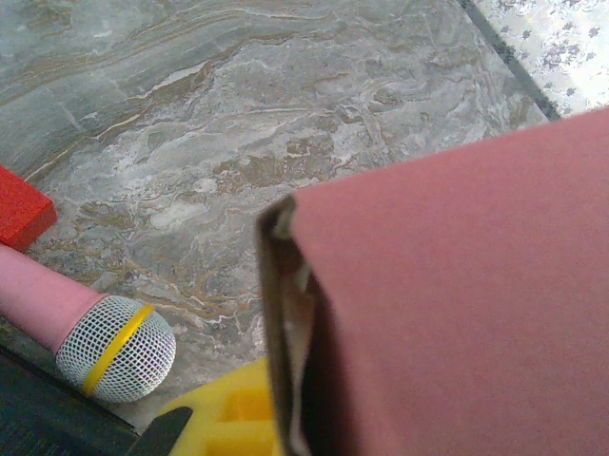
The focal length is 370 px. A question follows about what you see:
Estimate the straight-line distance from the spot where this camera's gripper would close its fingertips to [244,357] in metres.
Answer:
0.172

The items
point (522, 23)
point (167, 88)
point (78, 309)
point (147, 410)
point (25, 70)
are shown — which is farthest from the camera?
point (522, 23)

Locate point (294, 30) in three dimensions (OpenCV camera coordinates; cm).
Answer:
(-1.4, -19.5, 36.6)

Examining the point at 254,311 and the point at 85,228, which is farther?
the point at 254,311

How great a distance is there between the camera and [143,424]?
21.3 centimetres

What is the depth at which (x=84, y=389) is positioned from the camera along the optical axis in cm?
17.4

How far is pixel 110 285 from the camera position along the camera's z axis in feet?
0.747

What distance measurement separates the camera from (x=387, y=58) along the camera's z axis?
420mm

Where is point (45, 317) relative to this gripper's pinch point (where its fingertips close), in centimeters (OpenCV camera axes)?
(-12.8, 0.8, 8.5)

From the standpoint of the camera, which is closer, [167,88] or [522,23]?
[167,88]

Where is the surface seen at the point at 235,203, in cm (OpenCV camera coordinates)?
(-5.6, -1.9, 28.2)

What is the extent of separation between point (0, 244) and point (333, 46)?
1.094ft

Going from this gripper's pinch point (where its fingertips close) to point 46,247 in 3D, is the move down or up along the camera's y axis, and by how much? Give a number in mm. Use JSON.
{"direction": "up", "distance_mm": 24}

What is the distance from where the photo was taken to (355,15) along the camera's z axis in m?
0.418

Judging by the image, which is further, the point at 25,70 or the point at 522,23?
the point at 522,23

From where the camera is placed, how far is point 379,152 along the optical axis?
368 mm

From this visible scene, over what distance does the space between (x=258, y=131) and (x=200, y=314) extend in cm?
15.5

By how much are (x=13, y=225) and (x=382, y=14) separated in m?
0.430

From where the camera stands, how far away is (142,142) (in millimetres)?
264

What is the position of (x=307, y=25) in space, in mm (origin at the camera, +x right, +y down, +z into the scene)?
(-1, -207, 377)

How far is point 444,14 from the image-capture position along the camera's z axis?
20.00 inches

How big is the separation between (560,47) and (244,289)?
2.025ft

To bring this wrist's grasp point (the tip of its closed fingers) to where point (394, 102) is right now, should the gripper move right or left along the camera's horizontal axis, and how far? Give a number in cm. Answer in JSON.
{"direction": "right", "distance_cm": 9.1}

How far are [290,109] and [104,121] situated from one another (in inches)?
5.94

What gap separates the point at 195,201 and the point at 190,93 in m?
0.092

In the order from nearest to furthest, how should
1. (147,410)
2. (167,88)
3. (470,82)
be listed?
(147,410) → (167,88) → (470,82)

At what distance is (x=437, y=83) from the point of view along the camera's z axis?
0.450 m
